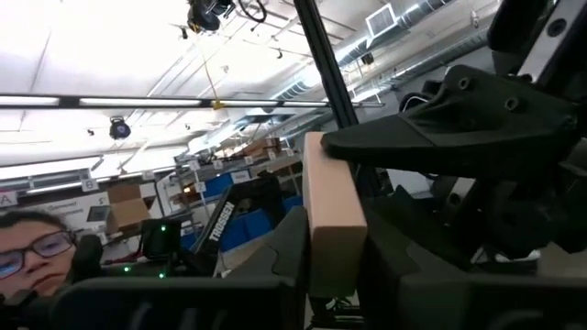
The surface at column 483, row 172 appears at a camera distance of 0.12 metres.
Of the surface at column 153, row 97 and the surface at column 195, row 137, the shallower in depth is the surface at column 153, row 97.
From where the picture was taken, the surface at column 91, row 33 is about 2.90 metres away.
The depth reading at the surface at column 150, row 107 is 4.13 metres.
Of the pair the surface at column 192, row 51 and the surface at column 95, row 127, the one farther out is the surface at column 95, row 127.
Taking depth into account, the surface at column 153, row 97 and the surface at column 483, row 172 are 4.53 metres apart.
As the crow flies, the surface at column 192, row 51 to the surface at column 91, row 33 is 1.06 metres.
